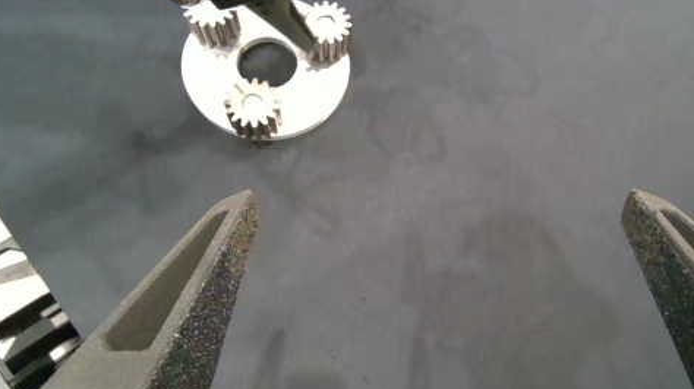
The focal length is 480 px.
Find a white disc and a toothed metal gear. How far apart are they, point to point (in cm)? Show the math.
White disc: pixel (312, 89), depth: about 39.7 cm
Toothed metal gear: pixel (211, 22), depth: about 37.5 cm
Gap across the image: about 9.0 cm
Depth gap = 39.7 - 37.5 = 2.2 cm
Straight-line distance = sqrt(gap across the image^2 + depth gap^2) = sqrt(9.0^2 + 2.2^2) = 9.3 cm
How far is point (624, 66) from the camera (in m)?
0.455
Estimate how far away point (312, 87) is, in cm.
39.8
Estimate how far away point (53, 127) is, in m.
0.370
